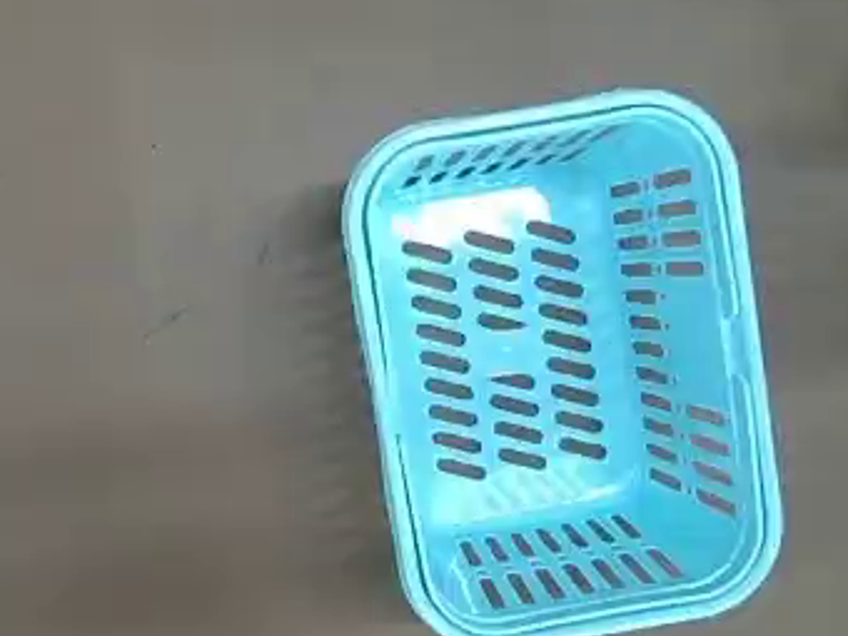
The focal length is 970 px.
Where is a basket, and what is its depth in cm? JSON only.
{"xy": [559, 367], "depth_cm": 63.9}
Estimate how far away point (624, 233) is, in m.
0.602
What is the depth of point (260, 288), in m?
0.634
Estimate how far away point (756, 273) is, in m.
0.643
